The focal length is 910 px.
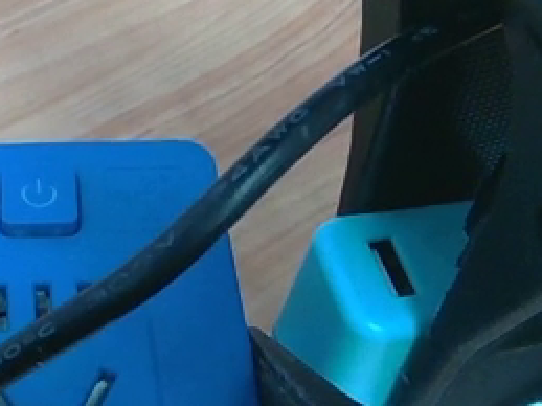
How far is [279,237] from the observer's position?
25.0cm

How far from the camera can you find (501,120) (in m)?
0.16

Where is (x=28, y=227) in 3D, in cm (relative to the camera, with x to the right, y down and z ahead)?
(-3.6, 0.4, 13.1)

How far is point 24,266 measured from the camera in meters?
0.13

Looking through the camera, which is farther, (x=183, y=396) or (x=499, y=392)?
(x=499, y=392)

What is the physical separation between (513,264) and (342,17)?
0.600 feet

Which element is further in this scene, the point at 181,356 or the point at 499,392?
the point at 499,392

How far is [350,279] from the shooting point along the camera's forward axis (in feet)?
0.52

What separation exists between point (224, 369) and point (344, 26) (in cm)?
18.7

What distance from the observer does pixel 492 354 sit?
15.0cm

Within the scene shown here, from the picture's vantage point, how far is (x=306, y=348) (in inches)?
6.60

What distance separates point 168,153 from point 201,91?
122 mm

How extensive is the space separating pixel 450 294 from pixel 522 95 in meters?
0.04

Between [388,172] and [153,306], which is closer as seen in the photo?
[153,306]

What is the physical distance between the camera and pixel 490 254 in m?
0.13

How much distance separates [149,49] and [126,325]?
156 mm

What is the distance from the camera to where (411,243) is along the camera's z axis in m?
0.17

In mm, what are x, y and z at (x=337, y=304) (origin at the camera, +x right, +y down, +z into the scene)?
(10, 17, 156)

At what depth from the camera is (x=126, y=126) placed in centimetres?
25.3

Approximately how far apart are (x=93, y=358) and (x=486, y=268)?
2.16 inches

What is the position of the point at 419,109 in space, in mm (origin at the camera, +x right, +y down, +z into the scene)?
(22, -15, 152)
